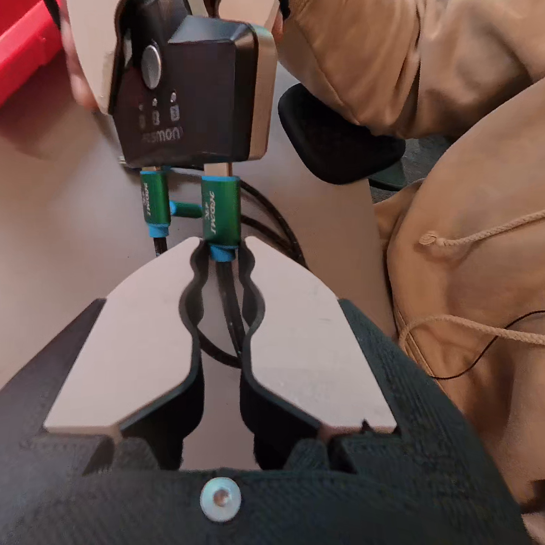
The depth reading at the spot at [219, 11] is 12.9 cm.
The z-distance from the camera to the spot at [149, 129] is 12.9 cm.
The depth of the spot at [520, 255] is 30.5 cm.
